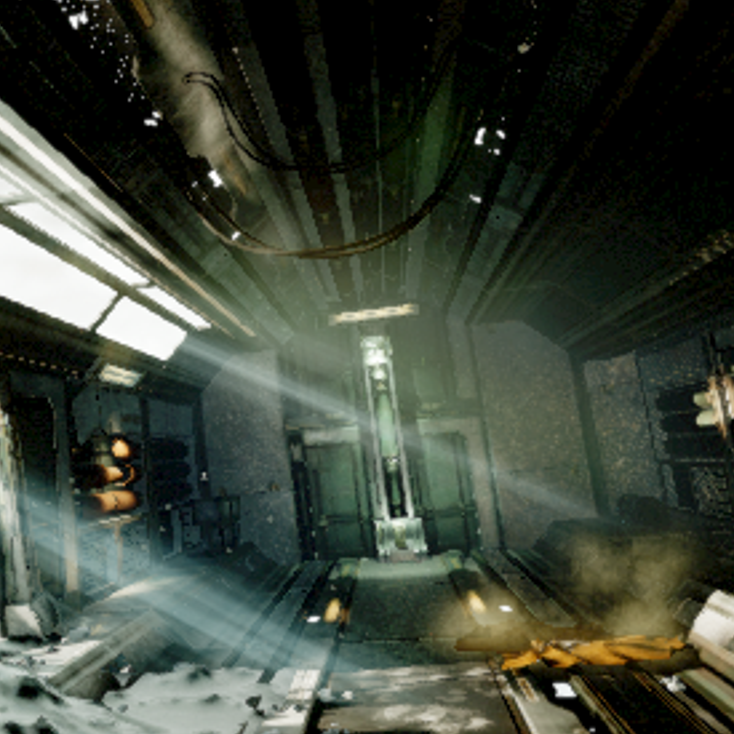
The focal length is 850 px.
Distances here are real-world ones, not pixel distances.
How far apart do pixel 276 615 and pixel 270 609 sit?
1.12ft

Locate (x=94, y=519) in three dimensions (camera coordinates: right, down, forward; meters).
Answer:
(-3.53, 1.96, 10.71)

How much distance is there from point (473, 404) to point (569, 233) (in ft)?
22.7

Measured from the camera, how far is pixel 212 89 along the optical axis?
5871 millimetres

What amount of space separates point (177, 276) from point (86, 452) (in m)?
2.65

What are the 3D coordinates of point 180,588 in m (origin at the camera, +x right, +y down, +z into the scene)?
(-2.40, 2.78, 10.76)

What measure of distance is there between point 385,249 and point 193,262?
4.28 meters

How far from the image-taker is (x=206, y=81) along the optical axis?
19.9 feet

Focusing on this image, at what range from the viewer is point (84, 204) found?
6.41 metres

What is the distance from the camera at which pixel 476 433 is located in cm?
1651

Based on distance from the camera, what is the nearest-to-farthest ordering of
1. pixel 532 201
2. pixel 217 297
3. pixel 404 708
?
pixel 404 708 < pixel 532 201 < pixel 217 297

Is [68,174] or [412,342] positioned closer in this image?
[68,174]

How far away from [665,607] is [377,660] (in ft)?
9.42

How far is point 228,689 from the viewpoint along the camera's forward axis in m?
7.43

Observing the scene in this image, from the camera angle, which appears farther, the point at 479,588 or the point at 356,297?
the point at 356,297

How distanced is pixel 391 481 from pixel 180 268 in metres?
8.04

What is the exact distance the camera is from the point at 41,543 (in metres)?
8.58

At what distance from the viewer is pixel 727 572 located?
31.0ft

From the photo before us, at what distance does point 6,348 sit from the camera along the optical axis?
7950 millimetres

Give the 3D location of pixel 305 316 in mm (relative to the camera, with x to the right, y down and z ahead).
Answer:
(-1233, -980, 16165)

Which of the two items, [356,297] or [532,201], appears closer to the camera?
[532,201]

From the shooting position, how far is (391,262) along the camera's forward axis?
13434 mm

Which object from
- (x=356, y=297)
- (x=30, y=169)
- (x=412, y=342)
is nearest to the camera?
(x=30, y=169)
